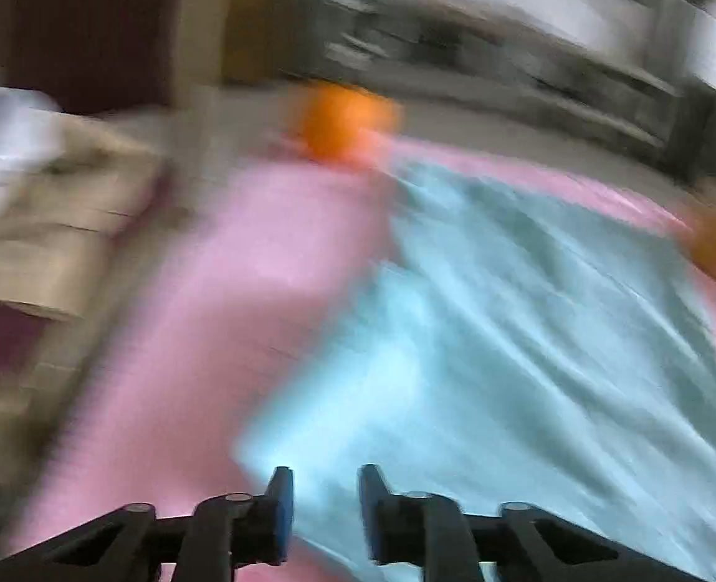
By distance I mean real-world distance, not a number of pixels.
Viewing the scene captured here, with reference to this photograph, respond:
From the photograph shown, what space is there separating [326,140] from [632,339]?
37.1 centimetres

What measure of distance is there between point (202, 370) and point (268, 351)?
0.152ft

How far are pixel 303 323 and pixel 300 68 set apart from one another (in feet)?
7.338

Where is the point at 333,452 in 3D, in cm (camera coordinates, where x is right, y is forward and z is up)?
(-1.3, 24.3, -8.8)

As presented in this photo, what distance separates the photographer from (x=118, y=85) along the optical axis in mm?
450

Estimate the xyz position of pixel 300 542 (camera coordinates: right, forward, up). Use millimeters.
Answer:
(-28, 201, -122)

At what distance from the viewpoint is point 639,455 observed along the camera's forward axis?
25.9 centimetres

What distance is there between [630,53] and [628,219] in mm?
2075

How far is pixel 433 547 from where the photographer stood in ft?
0.239

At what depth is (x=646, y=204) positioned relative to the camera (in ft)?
1.945

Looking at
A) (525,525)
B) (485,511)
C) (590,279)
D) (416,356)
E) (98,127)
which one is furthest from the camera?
(590,279)

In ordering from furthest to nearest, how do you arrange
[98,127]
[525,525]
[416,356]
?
[98,127]
[416,356]
[525,525]

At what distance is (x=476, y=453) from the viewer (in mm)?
252

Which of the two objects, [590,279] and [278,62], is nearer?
[590,279]

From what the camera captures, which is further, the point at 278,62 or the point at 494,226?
the point at 278,62

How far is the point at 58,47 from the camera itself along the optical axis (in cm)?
43.0

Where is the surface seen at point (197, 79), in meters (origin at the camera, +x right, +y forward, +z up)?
(-0.165, 0.440, 0.233)

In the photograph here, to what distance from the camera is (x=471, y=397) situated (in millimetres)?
285

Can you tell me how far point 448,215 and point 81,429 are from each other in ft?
1.261

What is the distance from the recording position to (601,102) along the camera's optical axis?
1989 millimetres

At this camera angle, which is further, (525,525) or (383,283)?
(383,283)

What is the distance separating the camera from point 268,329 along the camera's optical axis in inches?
12.58

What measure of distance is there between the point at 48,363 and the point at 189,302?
11.6 cm
